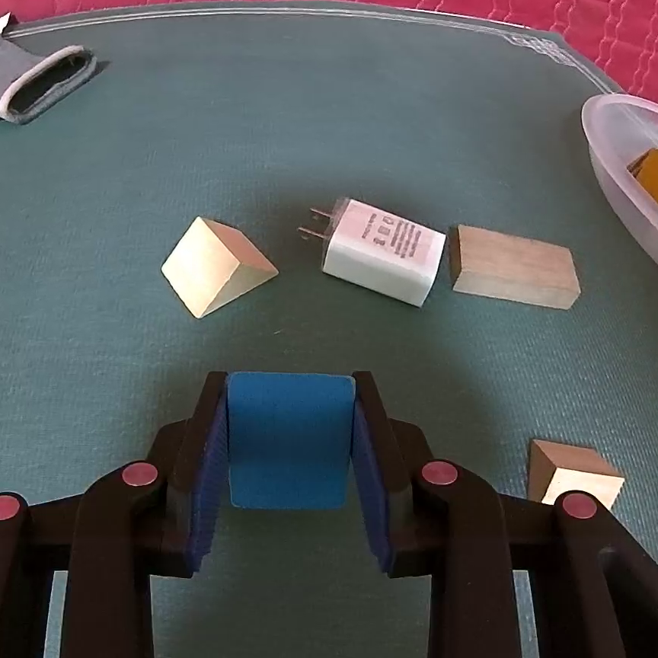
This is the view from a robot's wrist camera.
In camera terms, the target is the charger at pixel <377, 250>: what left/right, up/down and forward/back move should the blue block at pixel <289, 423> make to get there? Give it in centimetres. right by 3.2, up by 4.2 and forward by 6.8
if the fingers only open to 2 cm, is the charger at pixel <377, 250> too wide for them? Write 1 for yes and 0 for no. 1
